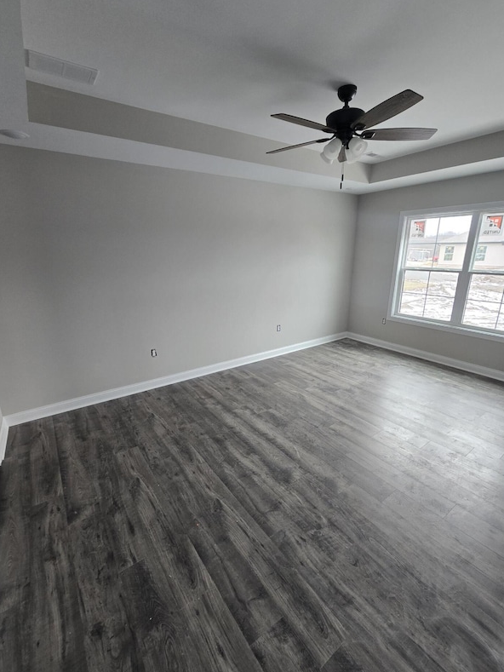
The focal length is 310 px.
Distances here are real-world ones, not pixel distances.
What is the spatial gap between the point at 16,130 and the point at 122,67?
1.00 meters

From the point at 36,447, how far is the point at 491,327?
219 inches

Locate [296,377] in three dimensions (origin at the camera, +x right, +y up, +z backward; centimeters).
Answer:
(62, -58, -418)

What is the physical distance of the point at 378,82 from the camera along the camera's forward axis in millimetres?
2368

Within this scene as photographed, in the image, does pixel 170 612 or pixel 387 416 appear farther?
pixel 387 416

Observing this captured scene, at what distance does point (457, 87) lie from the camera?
2.43m

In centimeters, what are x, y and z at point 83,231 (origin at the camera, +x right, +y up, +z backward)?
(-170, 105, -317)

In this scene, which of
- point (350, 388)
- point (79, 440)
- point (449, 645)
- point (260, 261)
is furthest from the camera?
point (260, 261)

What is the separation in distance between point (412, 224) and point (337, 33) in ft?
12.2

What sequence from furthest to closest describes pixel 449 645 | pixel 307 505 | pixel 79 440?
1. pixel 79 440
2. pixel 307 505
3. pixel 449 645

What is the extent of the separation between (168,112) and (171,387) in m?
2.88

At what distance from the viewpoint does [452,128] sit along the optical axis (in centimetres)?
323

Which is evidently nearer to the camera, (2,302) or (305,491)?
(305,491)

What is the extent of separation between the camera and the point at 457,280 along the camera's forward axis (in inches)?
175

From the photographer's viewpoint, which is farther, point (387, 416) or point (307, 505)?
point (387, 416)

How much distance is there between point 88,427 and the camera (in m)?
3.03

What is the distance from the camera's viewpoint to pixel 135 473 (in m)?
2.37

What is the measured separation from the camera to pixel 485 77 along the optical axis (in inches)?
90.3

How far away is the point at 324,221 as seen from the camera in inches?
205

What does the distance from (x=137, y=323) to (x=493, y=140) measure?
14.5 ft

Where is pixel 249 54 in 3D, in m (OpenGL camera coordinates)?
(-0.02, 1.81, -2.03)

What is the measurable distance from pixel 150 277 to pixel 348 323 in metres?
4.05

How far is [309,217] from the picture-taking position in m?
4.99
